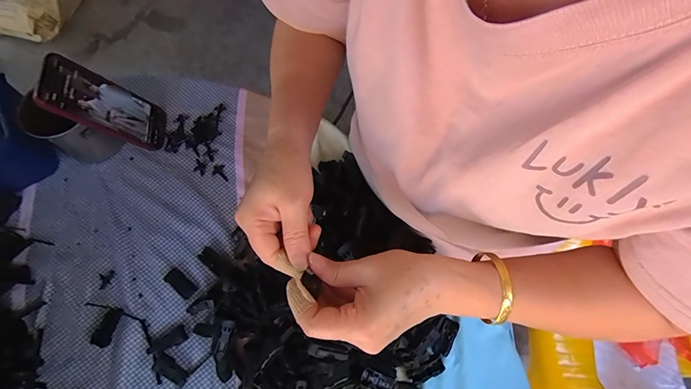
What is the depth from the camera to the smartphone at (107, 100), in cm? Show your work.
Edge pixels: (39, 78), (166, 133)
Actual span across the line of sight ≈ 19.2 cm
Span in the image = sqrt((166 - 39)^2 + (133 - 78)^2) = 138 px
Focal length ≈ 340 px
Depth = focal length * actual span / span in the image = 340 * 19.2 / 138 = 47.3 cm
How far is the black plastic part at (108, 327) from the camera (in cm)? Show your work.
Edge pixels: (115, 307), (97, 346)
Actual span across the line of sight ≈ 5.6 cm
Span in the image = sqrt((115 - 97)^2 + (346 - 307)^2) = 43 px
Depth = focal length * actual span / span in the image = 340 * 5.6 / 43 = 44.3 cm
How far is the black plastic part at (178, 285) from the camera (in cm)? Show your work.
Edge pixels: (168, 271), (193, 295)
Actual span across the line of sight ≈ 4.7 cm
Span in the image = sqrt((193 - 168)^2 + (295 - 271)^2) = 35 px
Depth = focal length * actual span / span in the image = 340 * 4.7 / 35 = 45.7 cm
